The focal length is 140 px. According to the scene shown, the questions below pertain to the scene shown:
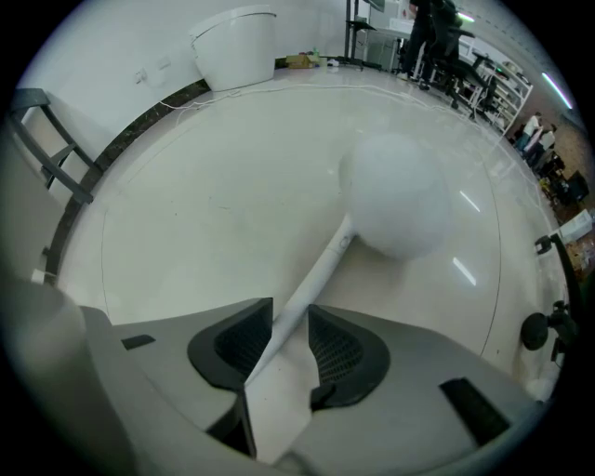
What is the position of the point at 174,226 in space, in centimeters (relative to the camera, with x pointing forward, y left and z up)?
(17.5, 18.3, 1.1)

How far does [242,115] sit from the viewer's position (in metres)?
0.321

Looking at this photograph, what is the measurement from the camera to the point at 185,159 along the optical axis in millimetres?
250

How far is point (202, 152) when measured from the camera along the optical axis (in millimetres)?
252

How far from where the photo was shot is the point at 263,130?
26.0 cm

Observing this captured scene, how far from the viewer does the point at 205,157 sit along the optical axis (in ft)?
0.783

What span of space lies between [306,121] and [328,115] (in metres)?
0.066

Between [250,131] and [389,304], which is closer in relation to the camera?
[389,304]

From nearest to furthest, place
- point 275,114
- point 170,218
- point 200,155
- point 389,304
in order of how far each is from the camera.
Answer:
point 389,304 < point 170,218 < point 200,155 < point 275,114

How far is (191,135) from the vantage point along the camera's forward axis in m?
0.313

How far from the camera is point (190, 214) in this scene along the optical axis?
7.12 inches

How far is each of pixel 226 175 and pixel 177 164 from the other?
179 mm

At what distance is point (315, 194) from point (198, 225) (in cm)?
16.3

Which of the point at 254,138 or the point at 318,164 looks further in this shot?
the point at 254,138

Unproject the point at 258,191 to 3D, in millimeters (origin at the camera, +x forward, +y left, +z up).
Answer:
(185, 49, 58)

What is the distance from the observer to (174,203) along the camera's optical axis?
0.195 m

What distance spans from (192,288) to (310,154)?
0.824 feet
